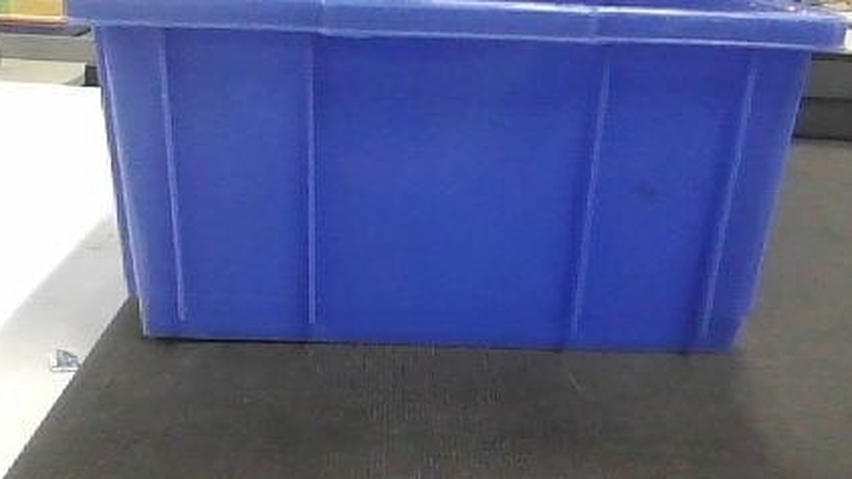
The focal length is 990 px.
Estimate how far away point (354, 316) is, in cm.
50.6
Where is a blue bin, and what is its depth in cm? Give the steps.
Location: (459, 160)
Edges: (107, 138), (786, 157)
Size in pixels = √((786 − 107)² + (157 − 138)²) = 679 px
True size ≈ 31.7 cm
Distance = focal length × true size / size in pixels = 990 × 31.7 / 679 = 46.2 cm
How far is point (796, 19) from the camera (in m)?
0.43
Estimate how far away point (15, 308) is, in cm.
61.7
